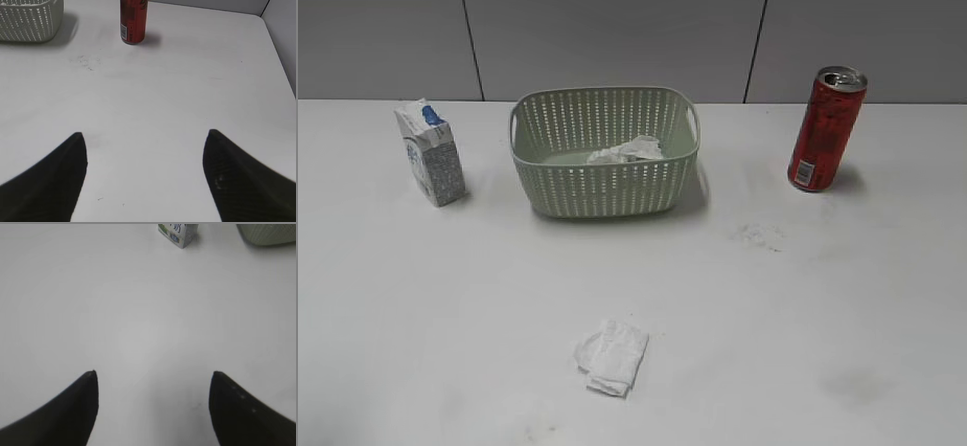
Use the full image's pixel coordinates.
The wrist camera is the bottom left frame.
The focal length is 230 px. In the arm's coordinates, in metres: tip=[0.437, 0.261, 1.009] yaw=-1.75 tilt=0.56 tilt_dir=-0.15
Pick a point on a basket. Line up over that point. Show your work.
Basket: pixel (268, 233)
Where the gripper would land: (153, 380)
Offset right in the picture ≈ 0.184 m
Offset up in the picture ≈ 0.233 m
Picture right, in the arm's axes = (cos(yaw), sin(yaw)) = (cos(-1.75), sin(-1.75)) = (-0.178, -0.984)
Picture up, in the arm's axes = (-sin(yaw), cos(yaw)) = (0.984, -0.178)
Move = offset right × picture right + offset up × picture up = 0.184 × (-0.178, -0.984) + 0.233 × (0.984, -0.178) = (0.197, -0.223) m
New position = tip + move = (0.437, 0.261) + (0.197, -0.223) = (0.634, 0.038) m
Distance to move = √(0.197² + (-0.223)²) = 0.298 m
Lined up already (within 0.02 m)? 0.298 ≥ 0.02, so no
